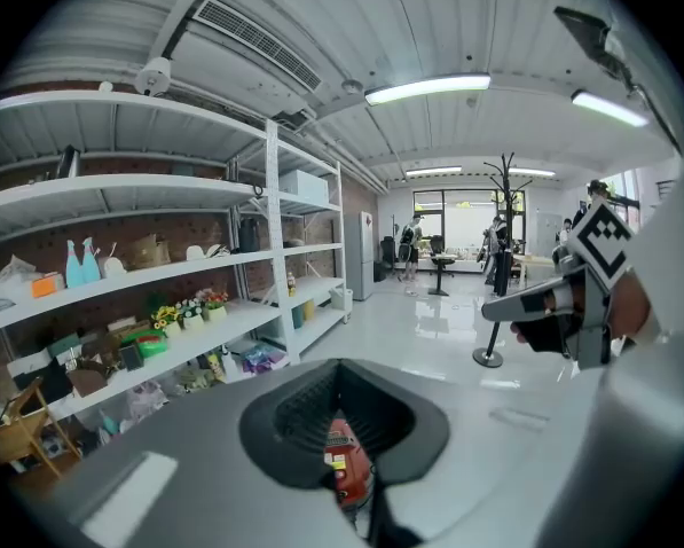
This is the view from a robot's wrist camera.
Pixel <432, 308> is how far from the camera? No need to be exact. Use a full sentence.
The distance from the camera to pixel <432, 308> comes out to 2.4 metres.
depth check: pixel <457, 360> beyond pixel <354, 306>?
no
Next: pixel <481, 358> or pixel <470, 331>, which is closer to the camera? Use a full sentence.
Comparing pixel <481, 358> with pixel <470, 331>, the nearer to the camera is pixel <481, 358>.
